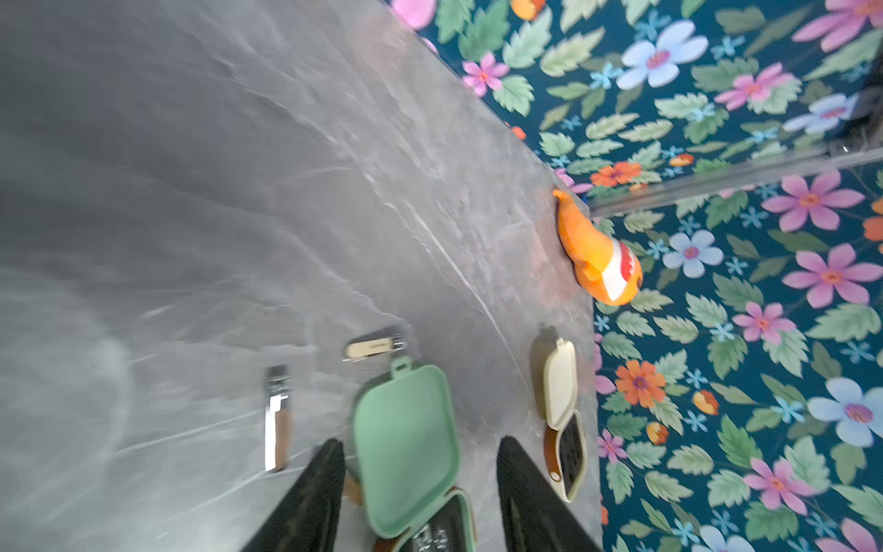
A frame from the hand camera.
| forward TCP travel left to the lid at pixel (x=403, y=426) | 13 centimetres |
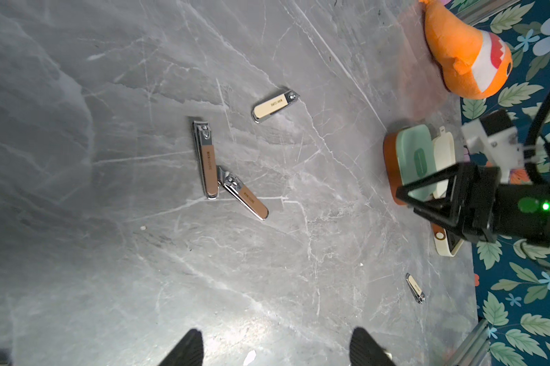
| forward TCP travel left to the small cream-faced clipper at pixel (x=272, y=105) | 18 centimetres |
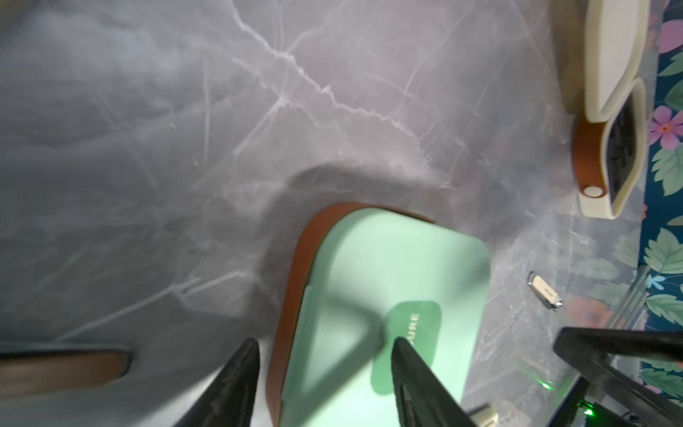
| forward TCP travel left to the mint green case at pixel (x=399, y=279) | 1 centimetre |
